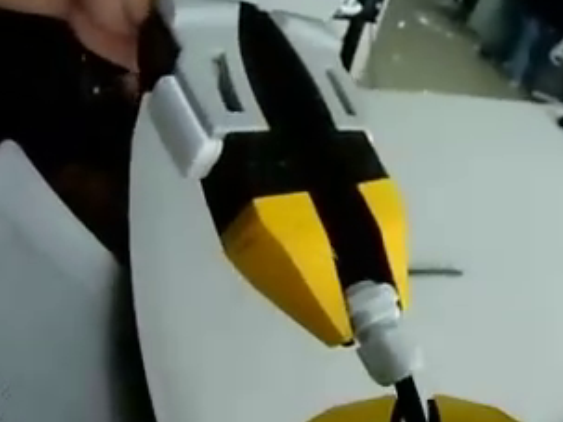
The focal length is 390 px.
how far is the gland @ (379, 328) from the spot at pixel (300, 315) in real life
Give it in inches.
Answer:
1.0
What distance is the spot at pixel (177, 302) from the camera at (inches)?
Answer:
14.0
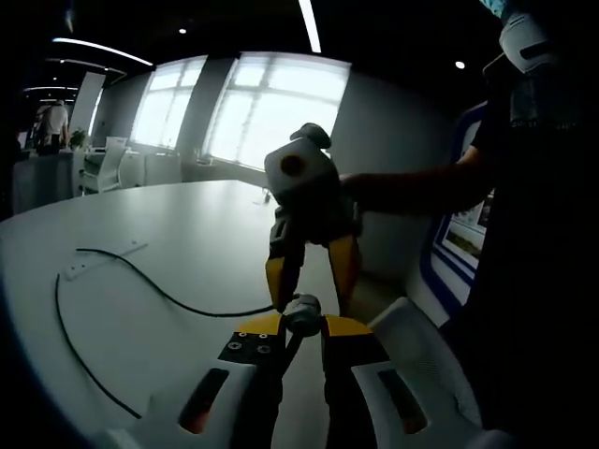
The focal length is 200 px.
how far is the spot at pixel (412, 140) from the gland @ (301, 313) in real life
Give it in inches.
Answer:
97.5
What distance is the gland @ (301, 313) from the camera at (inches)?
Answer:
4.1
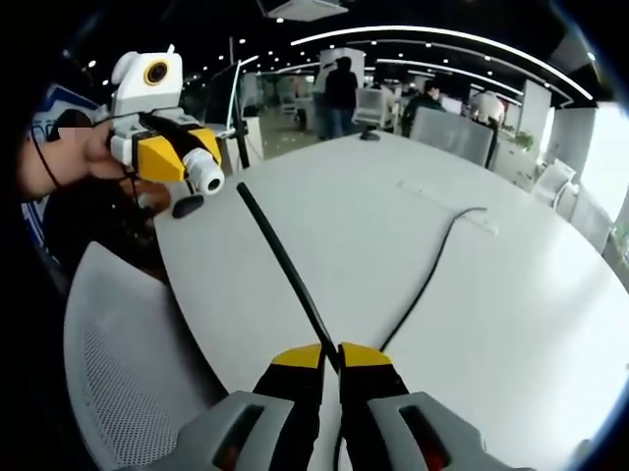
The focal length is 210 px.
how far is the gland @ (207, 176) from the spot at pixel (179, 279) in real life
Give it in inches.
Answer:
12.0
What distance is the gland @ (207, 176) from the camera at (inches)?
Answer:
3.9
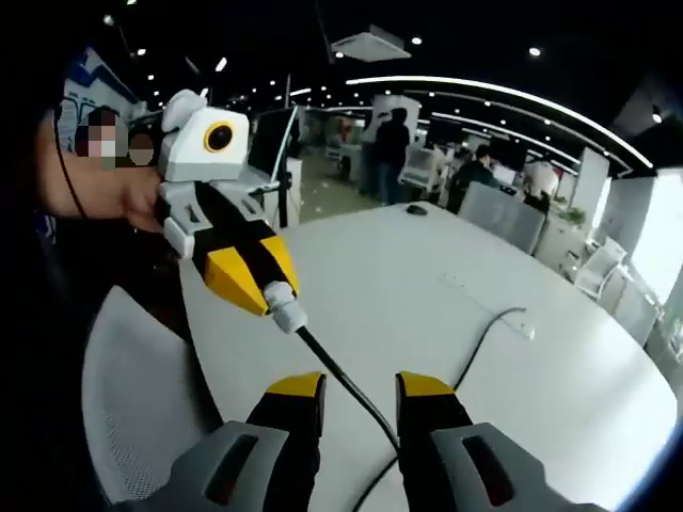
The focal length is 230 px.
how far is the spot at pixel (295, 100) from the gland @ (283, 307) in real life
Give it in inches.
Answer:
236.9
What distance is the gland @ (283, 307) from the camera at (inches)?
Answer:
4.6
